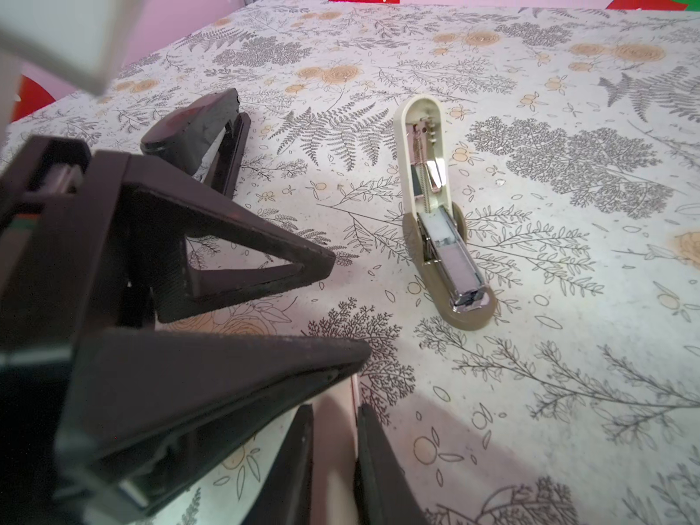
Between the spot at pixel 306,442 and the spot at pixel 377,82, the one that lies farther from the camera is the spot at pixel 377,82.
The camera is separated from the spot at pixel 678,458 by 12 centimetres.
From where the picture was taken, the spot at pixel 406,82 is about 31 centimetres away.
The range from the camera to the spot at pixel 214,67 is 40 centimetres.
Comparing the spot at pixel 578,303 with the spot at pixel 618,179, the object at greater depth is the spot at pixel 618,179.
